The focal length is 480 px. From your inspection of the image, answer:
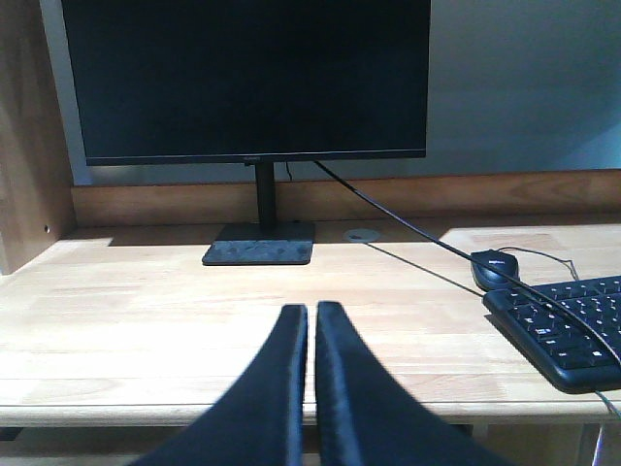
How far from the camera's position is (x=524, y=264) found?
719 millimetres

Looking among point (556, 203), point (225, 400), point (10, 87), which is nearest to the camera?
point (225, 400)

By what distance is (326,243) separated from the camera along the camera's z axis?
81.9 cm

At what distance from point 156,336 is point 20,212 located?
1.314 feet

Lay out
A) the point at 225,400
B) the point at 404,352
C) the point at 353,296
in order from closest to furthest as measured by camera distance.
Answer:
1. the point at 225,400
2. the point at 404,352
3. the point at 353,296

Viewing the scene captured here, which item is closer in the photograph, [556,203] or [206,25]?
[206,25]

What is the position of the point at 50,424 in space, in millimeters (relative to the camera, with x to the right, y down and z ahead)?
(-249, 198, 461)

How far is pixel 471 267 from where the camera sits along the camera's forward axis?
2.339 ft

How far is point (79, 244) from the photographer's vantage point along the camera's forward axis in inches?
35.18

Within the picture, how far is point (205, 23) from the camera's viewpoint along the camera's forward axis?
0.712 meters

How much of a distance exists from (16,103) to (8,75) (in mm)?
47

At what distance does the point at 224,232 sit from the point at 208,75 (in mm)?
278

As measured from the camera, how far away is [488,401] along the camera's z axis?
17.50 inches

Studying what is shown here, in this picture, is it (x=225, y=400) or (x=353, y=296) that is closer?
(x=225, y=400)

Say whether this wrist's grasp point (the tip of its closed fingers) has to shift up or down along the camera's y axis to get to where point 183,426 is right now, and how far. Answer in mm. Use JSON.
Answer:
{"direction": "down", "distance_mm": 171}

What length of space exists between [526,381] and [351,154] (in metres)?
0.392

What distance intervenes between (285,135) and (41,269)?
1.476 feet

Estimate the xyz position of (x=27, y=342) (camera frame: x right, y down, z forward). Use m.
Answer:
(-0.338, 0.148, 0.575)

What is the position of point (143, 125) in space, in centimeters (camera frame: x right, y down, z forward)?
(-26.5, -14.4, 75.9)

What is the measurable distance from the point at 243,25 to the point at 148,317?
16.60 inches

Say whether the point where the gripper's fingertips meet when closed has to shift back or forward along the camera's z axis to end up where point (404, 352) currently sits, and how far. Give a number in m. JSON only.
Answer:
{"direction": "forward", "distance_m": 0.399}

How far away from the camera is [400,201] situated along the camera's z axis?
35.98 inches

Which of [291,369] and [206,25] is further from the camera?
[206,25]

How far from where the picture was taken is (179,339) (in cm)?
56.7

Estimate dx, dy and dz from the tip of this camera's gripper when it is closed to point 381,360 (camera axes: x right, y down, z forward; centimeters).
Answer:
(7.3, 12.1, 38.7)

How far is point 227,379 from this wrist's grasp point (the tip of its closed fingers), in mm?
411

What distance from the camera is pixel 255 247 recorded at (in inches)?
31.28
